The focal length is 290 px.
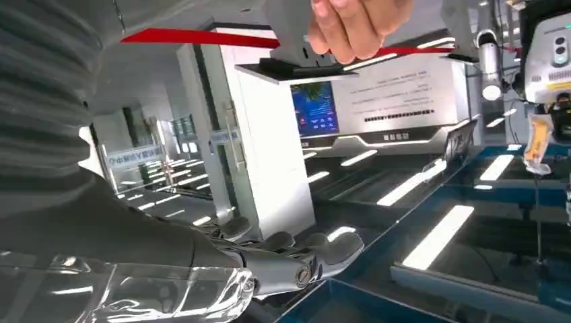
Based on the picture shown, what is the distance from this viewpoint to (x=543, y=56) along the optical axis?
1.33 m

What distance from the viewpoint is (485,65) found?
154.1cm

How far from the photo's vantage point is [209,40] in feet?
3.70

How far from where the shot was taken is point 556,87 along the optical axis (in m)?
1.33

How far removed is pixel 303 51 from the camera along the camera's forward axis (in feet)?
3.96

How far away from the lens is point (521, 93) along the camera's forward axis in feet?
4.78

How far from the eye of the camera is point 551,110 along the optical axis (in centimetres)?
137.9

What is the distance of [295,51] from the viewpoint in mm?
1190

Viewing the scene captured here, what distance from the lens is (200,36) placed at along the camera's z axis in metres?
1.10

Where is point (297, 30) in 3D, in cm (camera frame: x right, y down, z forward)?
(5.0, -55.7, 121.1)
